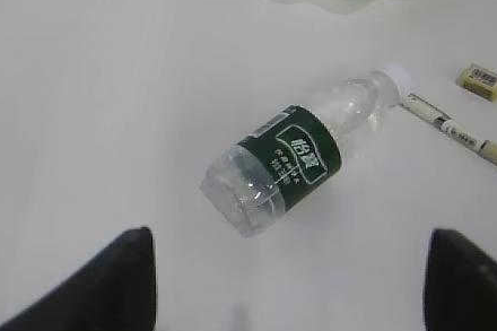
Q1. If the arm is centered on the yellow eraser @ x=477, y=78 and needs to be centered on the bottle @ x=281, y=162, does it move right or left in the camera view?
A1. Left.

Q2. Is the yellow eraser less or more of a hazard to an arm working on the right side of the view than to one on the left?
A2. More.

